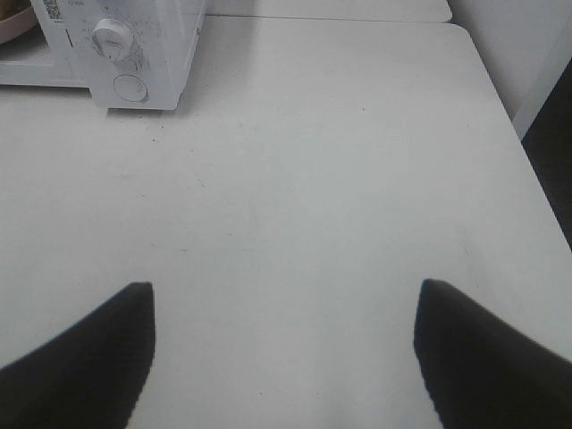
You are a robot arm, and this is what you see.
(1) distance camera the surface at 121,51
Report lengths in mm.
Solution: 439 mm.
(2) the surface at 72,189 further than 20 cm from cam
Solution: Yep.
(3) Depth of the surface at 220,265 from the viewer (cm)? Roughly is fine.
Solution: 40 cm.
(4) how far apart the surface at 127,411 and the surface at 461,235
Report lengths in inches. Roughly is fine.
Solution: 15 in.
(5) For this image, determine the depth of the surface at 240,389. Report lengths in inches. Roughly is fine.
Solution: 13 in.
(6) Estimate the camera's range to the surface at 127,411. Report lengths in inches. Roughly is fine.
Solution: 4 in.
